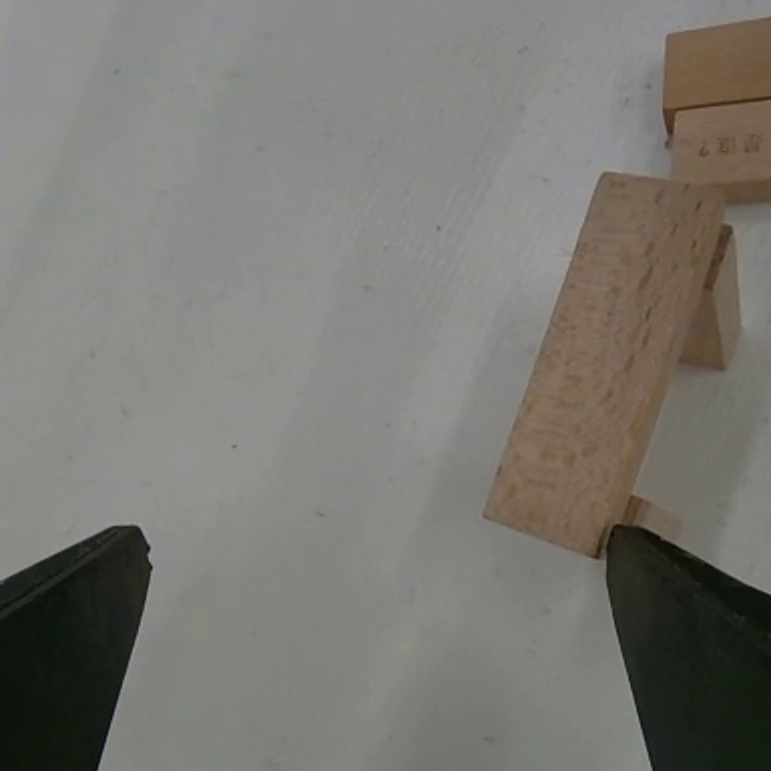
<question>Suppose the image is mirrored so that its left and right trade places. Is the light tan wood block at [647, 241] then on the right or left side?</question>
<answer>left</answer>
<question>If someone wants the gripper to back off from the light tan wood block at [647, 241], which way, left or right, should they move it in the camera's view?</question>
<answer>left</answer>
